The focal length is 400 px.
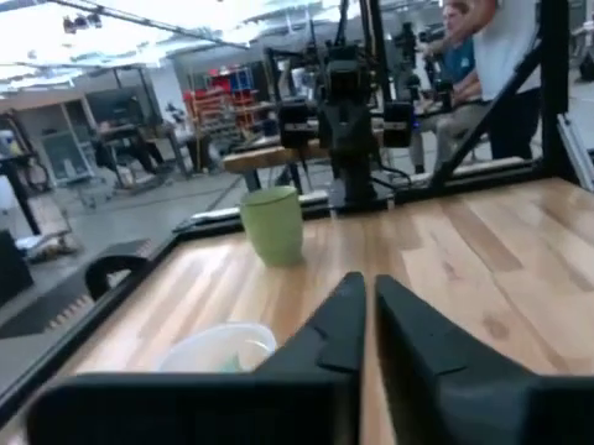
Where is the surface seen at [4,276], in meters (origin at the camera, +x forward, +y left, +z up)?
(3.138, 2.131, -0.396)

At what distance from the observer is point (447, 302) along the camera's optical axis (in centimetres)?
41.3

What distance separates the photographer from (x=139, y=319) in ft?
1.79

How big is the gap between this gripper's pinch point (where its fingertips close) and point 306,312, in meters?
0.37

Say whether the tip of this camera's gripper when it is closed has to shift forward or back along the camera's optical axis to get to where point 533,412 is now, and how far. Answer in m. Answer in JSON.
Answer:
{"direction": "back", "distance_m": 0.075}

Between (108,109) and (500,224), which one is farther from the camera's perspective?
(108,109)

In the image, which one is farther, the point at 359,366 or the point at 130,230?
the point at 130,230

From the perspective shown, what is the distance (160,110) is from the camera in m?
4.86

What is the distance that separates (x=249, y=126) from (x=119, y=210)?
165.5 cm

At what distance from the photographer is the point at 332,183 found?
826 mm

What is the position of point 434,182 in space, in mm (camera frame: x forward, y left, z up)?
(709, -252, 73)

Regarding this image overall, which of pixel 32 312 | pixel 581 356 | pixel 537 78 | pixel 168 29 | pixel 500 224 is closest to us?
pixel 581 356

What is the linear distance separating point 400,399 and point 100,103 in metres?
5.41

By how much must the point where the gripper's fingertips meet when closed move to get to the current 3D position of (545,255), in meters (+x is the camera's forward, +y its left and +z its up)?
(0.341, -0.275, -0.019)

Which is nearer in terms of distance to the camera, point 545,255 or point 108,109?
point 545,255

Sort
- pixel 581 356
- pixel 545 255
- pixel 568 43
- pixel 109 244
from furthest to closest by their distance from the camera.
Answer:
pixel 109 244 > pixel 568 43 > pixel 545 255 > pixel 581 356

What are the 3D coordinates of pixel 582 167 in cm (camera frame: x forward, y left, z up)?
(60.6, -46.5, 9.0)

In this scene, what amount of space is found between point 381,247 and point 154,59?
4792 millimetres

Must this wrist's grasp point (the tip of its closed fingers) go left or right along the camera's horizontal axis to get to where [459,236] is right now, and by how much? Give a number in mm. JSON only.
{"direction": "right", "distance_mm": 209}

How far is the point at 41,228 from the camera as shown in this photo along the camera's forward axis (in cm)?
401.8

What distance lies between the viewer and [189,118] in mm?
4826

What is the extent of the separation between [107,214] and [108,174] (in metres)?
0.77

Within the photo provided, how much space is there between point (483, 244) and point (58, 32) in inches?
207.37

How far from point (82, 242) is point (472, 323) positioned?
389.2cm

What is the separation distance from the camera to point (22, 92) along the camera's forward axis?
4.53m

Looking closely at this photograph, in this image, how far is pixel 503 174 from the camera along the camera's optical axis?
2.254 feet

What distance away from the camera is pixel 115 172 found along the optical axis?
4.91m
